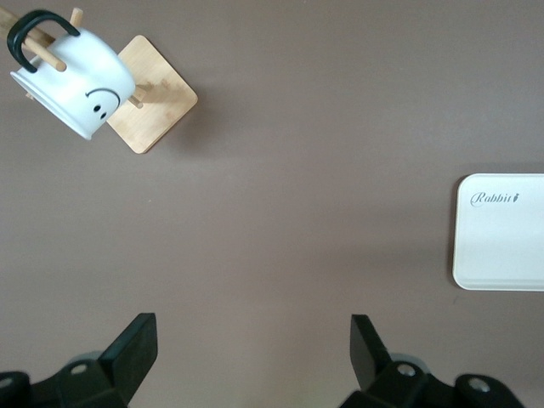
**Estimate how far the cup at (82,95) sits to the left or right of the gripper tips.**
Left 0.192 metres

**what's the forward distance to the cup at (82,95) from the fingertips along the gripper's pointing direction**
0.193 metres

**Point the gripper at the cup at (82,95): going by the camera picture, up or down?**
Up

